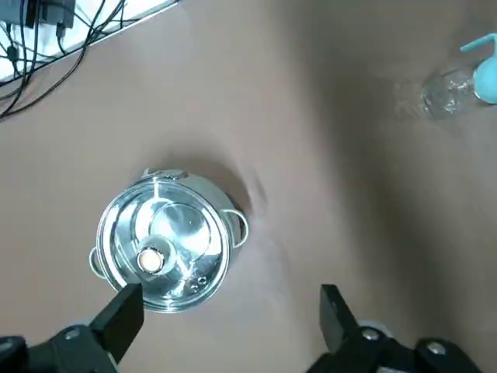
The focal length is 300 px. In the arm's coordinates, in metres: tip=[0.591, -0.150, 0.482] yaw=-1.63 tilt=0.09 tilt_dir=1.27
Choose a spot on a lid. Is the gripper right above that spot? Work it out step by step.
Lid: pixel (163, 238)
Where the gripper would land: (269, 190)
Gap right in the picture ≈ -0.174 m
Gap up in the picture ≈ -0.068 m
Picture right, in the arm's axes = (cos(yaw), sin(yaw)) = (cos(-1.63), sin(-1.63)) = (-0.059, -0.998)
Picture up, in the arm's axes = (-sin(yaw), cos(yaw)) = (0.998, -0.059)
Move = gap right × picture right + gap up × picture up = -0.174 × (-0.059, -0.998) + (-0.068) × (0.998, -0.059) = (-0.058, 0.178) m
New position = tip + move = (0.591, -0.150) + (-0.058, 0.178) = (0.533, 0.028) m
Distance to move = √((-0.058)² + 0.178²) = 0.187 m
Lined up (within 0.02 m)? 0.187 ≥ 0.02, so no
